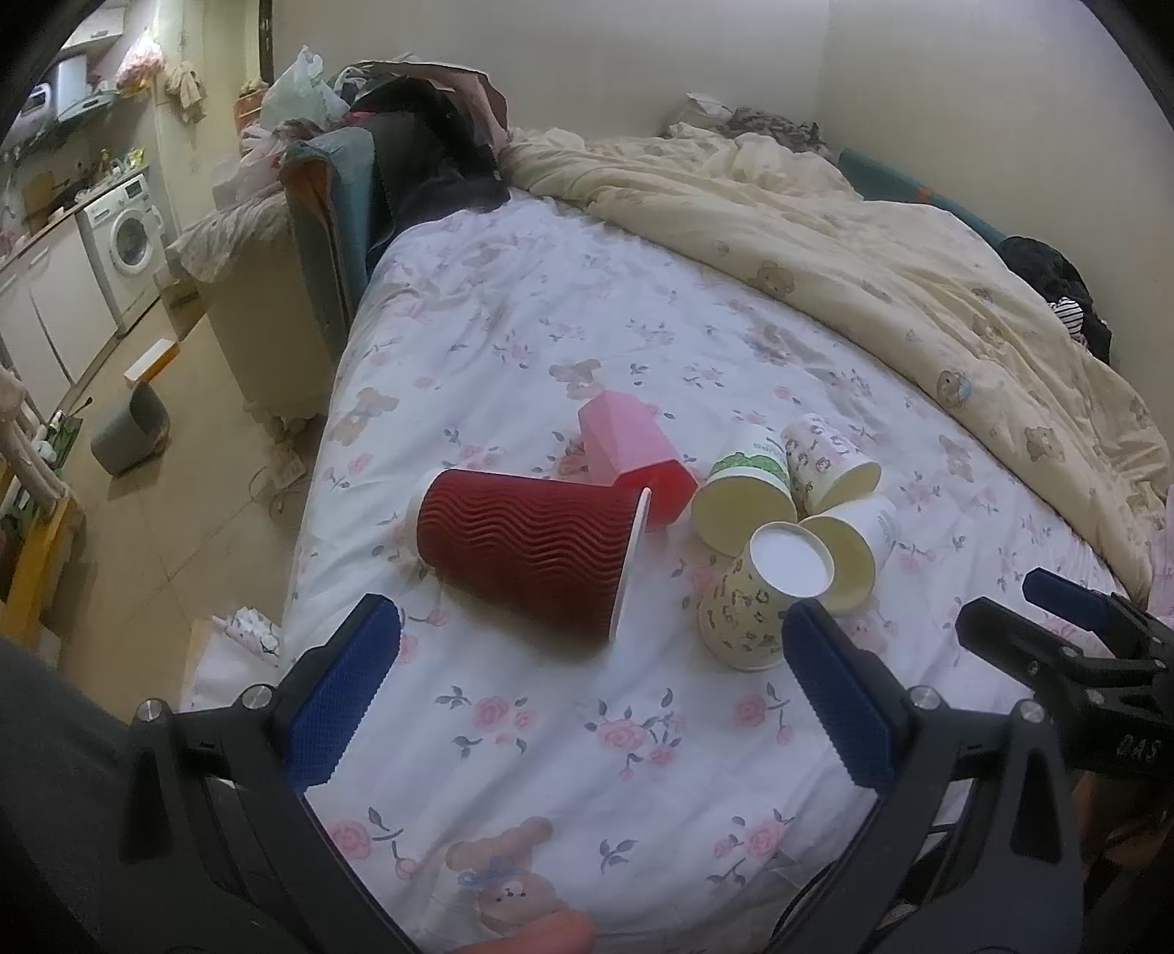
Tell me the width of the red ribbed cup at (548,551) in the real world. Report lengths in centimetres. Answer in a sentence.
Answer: My estimate is 7.1 cm.
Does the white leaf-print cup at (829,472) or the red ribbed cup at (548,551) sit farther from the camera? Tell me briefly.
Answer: The white leaf-print cup, by depth.
